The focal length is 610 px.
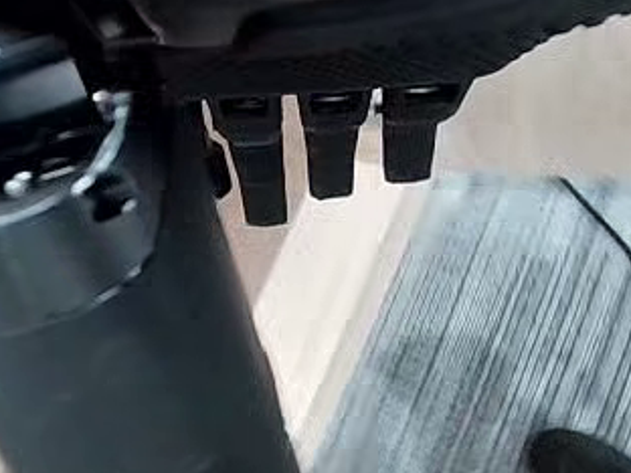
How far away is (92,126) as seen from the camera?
5.9 centimetres

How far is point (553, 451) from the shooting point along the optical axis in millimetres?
562

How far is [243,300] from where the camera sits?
0.259 ft

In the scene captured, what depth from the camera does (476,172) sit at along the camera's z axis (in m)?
0.662

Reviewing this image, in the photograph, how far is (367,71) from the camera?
0.074 metres

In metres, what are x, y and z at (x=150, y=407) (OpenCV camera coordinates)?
(-0.019, 0.020, 0.069)

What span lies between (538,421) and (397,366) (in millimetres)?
142

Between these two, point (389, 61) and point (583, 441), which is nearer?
point (389, 61)

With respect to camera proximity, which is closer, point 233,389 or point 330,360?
point 233,389

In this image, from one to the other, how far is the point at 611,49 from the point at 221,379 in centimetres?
41.1

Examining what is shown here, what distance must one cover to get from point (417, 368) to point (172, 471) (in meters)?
0.606

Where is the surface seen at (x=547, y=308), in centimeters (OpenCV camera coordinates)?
(22.4, 7.1, 63.3)

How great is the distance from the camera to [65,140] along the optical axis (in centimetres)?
5.9

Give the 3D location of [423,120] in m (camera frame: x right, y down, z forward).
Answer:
(0.019, -0.021, 0.114)

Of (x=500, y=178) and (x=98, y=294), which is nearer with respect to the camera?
(x=98, y=294)

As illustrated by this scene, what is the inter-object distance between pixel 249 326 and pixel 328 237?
0.592 m

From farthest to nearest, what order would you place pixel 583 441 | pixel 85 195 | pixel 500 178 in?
pixel 500 178
pixel 583 441
pixel 85 195

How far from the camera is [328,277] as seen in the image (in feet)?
2.154

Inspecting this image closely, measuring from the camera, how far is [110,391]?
6.6 centimetres

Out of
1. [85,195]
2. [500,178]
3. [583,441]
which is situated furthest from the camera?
[500,178]

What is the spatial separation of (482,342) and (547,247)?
0.116 metres

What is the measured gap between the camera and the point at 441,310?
26.37 inches

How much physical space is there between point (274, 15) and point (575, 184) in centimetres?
65.3
